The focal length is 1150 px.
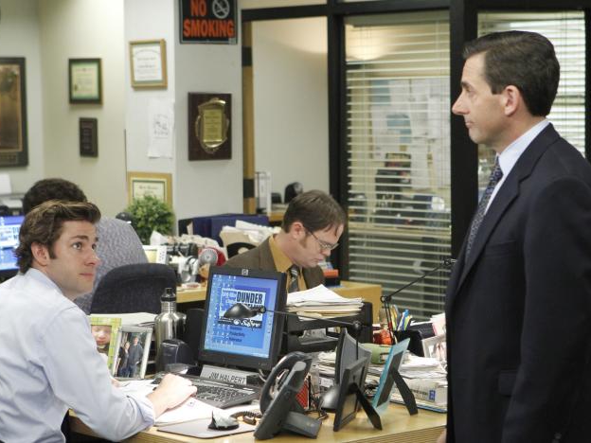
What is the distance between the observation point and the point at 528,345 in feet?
7.78

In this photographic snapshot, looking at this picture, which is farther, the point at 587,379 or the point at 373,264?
the point at 373,264

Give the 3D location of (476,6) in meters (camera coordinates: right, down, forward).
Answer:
(0.96, -1.14, 6.11)

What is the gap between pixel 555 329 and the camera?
234 centimetres

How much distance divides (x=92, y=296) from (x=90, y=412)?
74.2 inches

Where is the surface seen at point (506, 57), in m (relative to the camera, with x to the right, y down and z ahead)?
(0.45, -0.35, 2.46)

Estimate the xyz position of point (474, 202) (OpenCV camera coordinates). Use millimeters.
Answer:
(978, -106, 6271)

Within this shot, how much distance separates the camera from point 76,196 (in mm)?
4920

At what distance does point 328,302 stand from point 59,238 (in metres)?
0.98

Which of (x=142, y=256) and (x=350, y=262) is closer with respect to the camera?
(x=142, y=256)

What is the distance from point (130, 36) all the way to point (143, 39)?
13 centimetres

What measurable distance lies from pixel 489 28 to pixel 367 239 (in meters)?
1.62

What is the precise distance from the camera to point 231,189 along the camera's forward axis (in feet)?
25.4

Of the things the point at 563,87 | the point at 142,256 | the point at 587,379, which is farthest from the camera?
the point at 563,87

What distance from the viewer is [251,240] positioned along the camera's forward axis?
259 inches

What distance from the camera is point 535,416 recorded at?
92.8 inches

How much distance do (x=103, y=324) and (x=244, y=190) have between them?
420 cm

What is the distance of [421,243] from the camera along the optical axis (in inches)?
275

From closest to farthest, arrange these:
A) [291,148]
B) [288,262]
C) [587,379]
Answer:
[587,379] → [288,262] → [291,148]

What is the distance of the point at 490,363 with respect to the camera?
2479 millimetres

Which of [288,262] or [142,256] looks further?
[142,256]

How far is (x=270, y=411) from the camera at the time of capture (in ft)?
10.0

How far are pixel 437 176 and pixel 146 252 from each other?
6.03 ft
